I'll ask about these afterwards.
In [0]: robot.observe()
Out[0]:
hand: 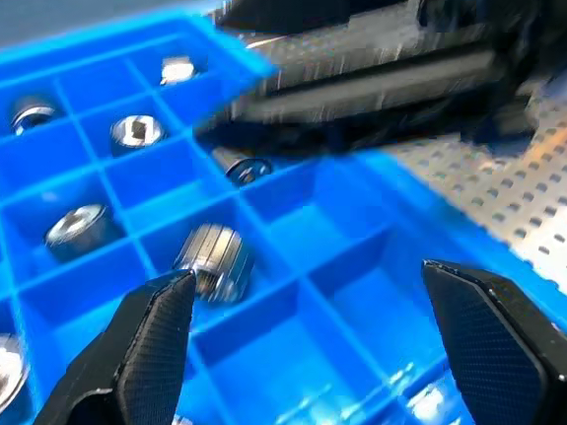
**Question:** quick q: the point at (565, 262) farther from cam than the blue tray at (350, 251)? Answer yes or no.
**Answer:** yes

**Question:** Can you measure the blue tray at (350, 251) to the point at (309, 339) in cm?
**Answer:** 4.5 centimeters

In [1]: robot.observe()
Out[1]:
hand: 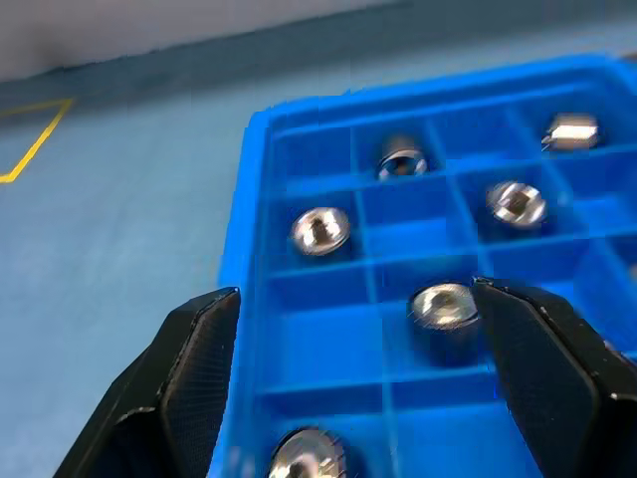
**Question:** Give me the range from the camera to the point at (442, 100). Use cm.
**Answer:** 23.6 centimeters

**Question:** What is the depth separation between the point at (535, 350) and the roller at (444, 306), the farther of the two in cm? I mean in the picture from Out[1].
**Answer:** 9.4 centimeters

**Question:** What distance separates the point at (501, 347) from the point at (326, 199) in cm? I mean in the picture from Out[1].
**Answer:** 14.4 centimeters

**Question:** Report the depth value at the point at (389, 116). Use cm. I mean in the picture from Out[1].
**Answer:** 24.0 centimeters

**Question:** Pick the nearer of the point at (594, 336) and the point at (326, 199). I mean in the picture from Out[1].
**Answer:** the point at (594, 336)

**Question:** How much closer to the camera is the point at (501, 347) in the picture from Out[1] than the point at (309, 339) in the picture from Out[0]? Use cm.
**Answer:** 8.9 centimeters

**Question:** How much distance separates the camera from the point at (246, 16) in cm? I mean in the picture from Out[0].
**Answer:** 13.7 centimeters

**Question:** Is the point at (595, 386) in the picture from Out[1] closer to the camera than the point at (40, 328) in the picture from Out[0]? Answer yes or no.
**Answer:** yes

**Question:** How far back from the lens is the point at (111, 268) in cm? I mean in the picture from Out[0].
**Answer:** 17.4 centimeters

